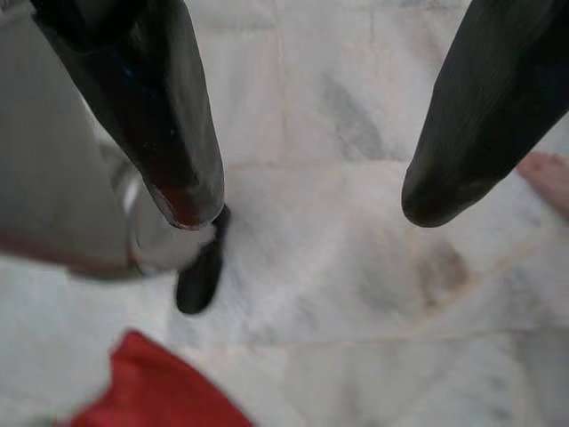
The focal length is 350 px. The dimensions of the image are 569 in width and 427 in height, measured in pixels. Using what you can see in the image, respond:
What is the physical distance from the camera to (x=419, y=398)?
580 millimetres

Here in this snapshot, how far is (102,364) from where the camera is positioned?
0.563 meters

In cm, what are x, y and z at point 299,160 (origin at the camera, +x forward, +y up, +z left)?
(62.8, 10.2, -2.2)

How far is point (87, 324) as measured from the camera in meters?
0.571

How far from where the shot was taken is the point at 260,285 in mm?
594

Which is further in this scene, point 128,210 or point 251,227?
point 251,227

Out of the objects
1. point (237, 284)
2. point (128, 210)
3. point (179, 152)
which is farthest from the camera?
point (237, 284)

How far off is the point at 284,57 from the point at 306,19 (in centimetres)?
9.4

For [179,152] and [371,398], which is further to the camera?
[371,398]

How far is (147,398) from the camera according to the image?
0.461m

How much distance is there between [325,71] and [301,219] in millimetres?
286

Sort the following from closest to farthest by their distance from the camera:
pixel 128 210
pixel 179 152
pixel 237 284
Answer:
pixel 179 152 < pixel 128 210 < pixel 237 284

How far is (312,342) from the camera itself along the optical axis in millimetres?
585

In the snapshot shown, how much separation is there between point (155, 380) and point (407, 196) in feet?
1.684

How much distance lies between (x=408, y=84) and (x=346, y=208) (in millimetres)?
273

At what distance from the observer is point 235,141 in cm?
62.7

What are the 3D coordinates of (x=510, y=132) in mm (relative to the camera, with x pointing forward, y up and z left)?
(62, 15, -40)

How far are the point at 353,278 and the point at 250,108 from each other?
35.5cm

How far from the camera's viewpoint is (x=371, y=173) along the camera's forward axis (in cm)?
63.2

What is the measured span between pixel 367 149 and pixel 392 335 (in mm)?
329

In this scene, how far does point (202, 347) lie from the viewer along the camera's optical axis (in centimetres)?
57.4

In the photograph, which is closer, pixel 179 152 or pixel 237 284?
pixel 179 152

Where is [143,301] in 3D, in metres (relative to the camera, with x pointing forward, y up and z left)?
(0.581, -0.140, 0.239)
